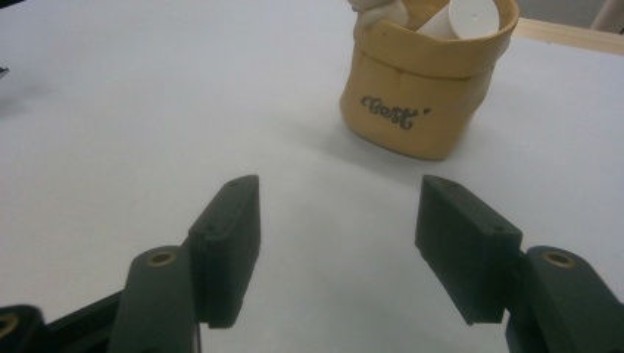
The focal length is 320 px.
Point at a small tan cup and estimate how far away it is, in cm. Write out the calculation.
Position in the image: (414, 91)
Endpoints: (354, 38), (486, 88)
Apparent size = sqrt((486 - 354)^2 + (88 - 38)^2) = 141 px
True size: about 7.3 cm
Depth = focal length * true size / apparent size = 320 * 7.3 / 141 = 16.6 cm
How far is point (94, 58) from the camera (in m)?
0.308
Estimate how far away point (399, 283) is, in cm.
14.8
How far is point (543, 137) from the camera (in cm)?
20.7
